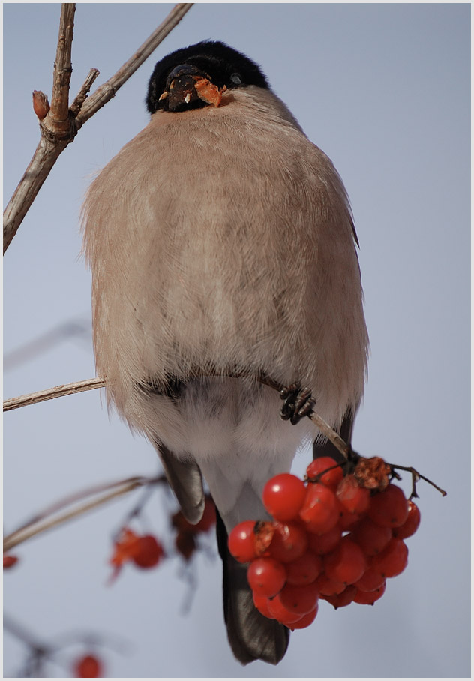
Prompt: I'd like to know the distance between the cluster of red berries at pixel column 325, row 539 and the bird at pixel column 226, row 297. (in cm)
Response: 6.1 centimetres

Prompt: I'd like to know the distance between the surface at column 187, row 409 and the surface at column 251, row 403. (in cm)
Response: 1.6 centimetres

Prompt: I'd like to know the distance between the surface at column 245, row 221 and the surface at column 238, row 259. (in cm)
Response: 0.9 centimetres

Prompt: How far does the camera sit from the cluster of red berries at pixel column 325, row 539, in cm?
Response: 20.5 centimetres

